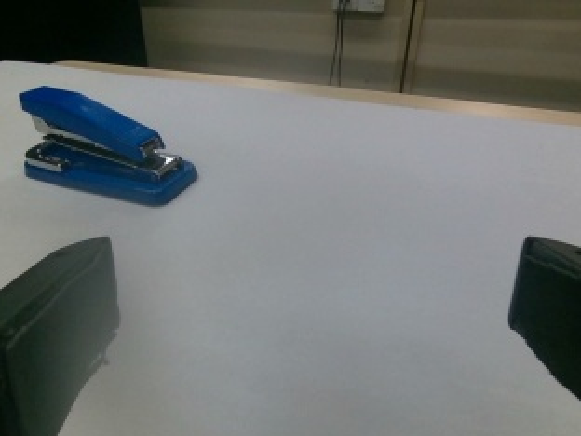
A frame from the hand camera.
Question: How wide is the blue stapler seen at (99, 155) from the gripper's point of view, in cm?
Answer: 5.7

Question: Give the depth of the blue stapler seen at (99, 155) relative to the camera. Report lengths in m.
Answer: 0.283

